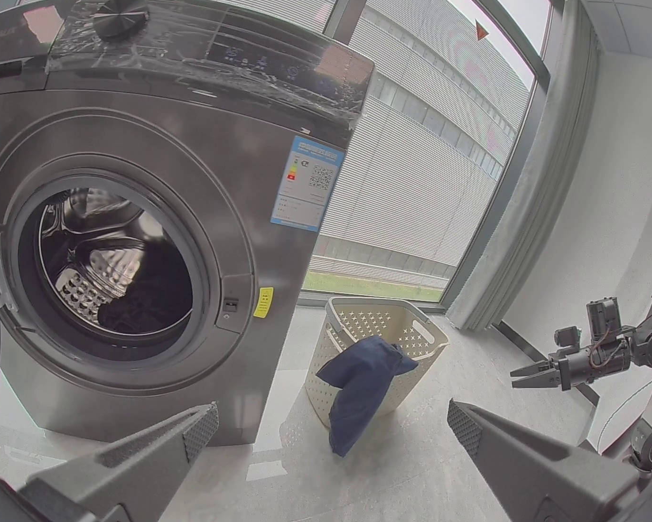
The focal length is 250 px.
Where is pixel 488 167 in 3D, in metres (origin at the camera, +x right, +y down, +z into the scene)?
(1.105, -0.660, 1.457)

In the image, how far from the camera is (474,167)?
1410mm

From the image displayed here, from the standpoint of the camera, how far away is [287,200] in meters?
0.300

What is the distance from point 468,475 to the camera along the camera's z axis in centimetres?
57.7

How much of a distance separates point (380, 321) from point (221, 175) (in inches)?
29.65

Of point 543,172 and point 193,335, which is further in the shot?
point 543,172

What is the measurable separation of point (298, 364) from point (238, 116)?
2.793 ft

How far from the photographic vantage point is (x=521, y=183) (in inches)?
50.97

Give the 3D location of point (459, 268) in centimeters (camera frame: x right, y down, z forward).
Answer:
(102.3, 4.8, 174.5)

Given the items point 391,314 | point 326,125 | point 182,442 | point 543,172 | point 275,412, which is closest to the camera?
point 182,442

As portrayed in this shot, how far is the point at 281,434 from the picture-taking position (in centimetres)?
59.7

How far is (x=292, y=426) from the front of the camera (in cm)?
63.2

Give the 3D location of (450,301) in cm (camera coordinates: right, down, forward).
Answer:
(98.2, 30.6, 180.0)

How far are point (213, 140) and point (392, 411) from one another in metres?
0.950

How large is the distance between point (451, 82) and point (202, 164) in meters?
1.479

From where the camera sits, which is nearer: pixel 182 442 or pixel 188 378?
pixel 182 442

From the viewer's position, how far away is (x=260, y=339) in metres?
0.384

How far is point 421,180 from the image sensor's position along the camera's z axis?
4.257ft

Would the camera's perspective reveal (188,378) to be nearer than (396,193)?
Yes

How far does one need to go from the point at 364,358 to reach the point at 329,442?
0.347 meters

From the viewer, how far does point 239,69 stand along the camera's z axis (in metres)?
0.209

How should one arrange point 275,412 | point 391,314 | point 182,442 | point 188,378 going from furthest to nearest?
point 391,314, point 275,412, point 188,378, point 182,442

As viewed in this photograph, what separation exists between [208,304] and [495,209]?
188.0cm
